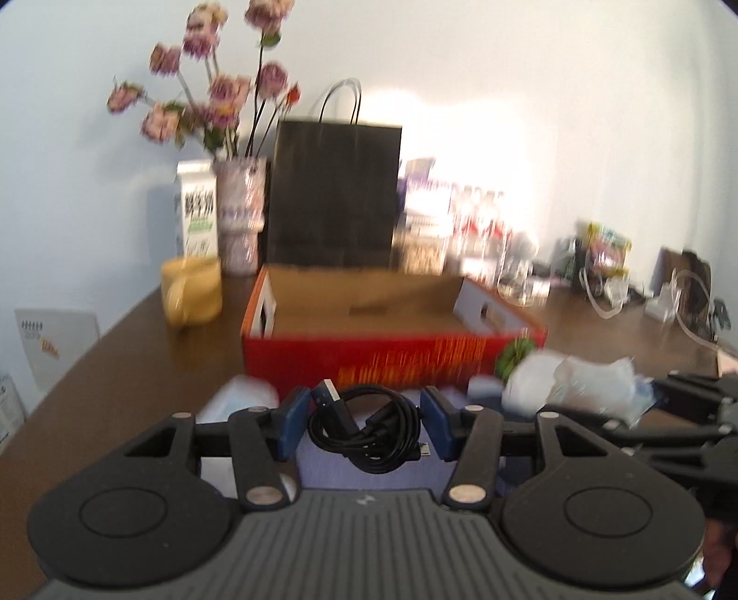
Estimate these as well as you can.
Q1. Of the spot at pixel x=257, y=207 and the spot at pixel x=192, y=394, which sits deeper in the scene?
A1. the spot at pixel x=257, y=207

Q2. Does the spot at pixel x=441, y=469 lie beyond 10 centimetres of the camera?
A2. yes

Q3. Which has the larger depth value, the spot at pixel x=214, y=271 or the spot at pixel x=414, y=143?
A3. the spot at pixel x=414, y=143

Q4. What distance separates the spot at pixel x=296, y=290 from the camera?
A4. 51.3 centimetres

Q5. Tell me the distance between the camera and the spot at pixel x=184, y=189.
A5. 54.7 centimetres

